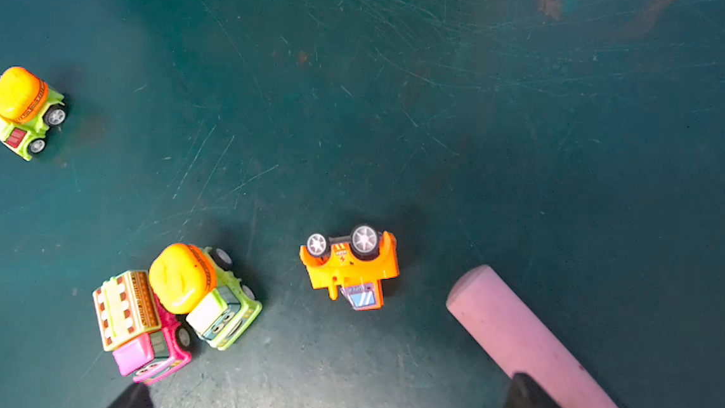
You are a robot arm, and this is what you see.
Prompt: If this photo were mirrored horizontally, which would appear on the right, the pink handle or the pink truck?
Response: the pink truck

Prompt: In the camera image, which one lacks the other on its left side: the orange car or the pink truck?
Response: the pink truck

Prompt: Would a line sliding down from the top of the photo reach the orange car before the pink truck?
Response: yes

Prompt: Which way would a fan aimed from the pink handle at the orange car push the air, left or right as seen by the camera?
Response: left

